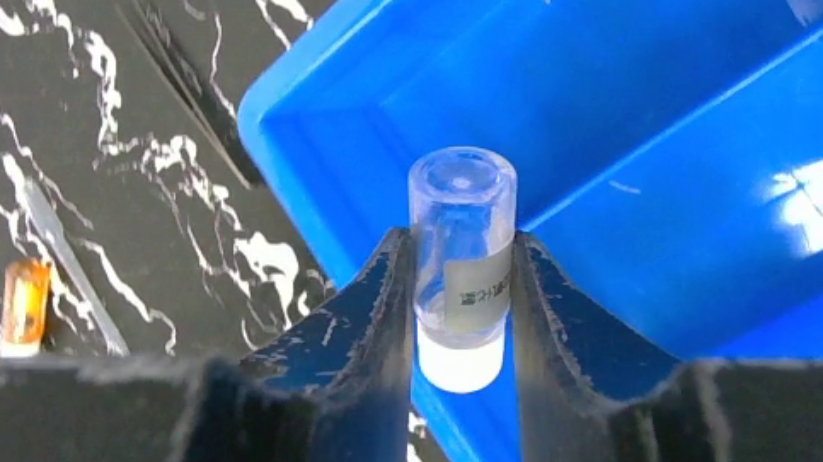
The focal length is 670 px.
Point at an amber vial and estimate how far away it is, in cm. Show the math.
Position in the image: (28, 277)
Edges: (4, 307), (45, 310)
Size in pixels = √((45 - 4)² + (310 - 307)²) = 41 px
Real size ≈ 2.4 cm
Distance = focal length · real size / size in pixels = 670 · 2.4 / 41 = 39.2 cm
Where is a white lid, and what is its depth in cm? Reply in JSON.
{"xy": [452, 370], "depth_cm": 15.0}
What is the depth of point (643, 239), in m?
0.265
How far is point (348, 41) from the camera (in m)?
0.210
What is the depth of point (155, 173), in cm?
36.0
